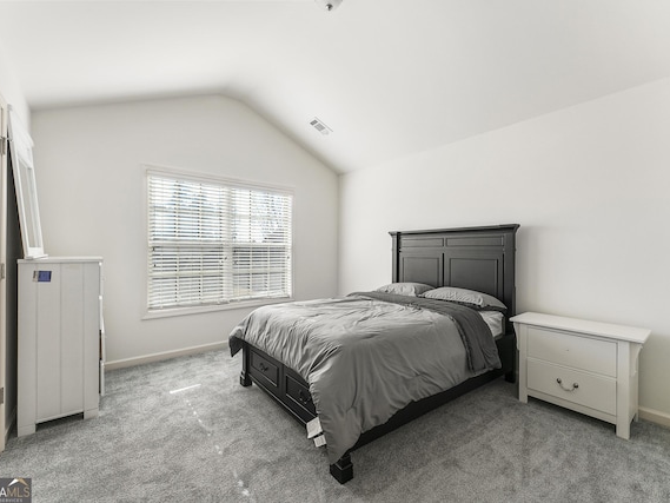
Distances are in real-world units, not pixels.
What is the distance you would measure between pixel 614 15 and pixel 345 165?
130 inches

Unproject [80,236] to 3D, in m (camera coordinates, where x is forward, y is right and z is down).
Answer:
(3.17, -2.56, -0.15)

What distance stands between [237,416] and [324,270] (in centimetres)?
295

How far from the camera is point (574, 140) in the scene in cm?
280

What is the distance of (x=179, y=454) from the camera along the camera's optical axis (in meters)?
1.95

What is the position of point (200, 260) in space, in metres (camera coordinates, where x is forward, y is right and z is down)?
(3.94, -1.67, 0.12)

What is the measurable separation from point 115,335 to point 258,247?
191 centimetres

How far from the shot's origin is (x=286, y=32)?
285 centimetres

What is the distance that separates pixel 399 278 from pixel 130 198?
330 centimetres

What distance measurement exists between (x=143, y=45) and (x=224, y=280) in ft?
8.49

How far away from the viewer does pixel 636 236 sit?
248cm

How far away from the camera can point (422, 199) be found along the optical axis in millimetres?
4069

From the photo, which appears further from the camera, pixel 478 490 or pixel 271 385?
pixel 271 385

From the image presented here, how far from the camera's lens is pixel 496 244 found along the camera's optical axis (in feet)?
10.4

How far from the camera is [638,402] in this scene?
247cm

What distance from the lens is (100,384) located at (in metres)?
2.50

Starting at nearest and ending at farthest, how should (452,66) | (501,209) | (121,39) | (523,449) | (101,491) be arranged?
(101,491) < (523,449) < (121,39) < (452,66) < (501,209)

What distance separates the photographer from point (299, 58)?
125 inches

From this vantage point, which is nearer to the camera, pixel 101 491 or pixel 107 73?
pixel 101 491

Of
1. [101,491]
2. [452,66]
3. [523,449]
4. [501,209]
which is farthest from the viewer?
[501,209]

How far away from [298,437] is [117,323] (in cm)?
246

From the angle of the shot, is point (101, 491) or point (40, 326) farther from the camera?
point (40, 326)

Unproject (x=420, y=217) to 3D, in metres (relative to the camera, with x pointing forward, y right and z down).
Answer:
(4.08, 1.10, -0.44)
